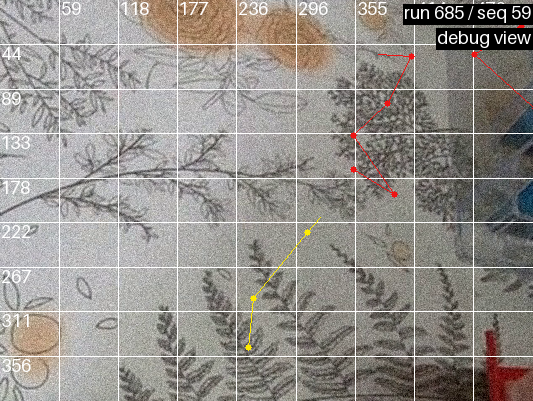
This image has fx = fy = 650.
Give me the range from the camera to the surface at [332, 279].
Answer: 216 mm
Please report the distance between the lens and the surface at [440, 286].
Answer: 233 mm
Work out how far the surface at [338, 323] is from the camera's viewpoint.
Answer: 211 mm
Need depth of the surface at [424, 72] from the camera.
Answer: 274 mm
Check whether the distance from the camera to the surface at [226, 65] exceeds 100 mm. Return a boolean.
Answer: true
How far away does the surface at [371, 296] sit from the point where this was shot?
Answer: 220 mm
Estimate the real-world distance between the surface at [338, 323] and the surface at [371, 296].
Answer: 17 mm
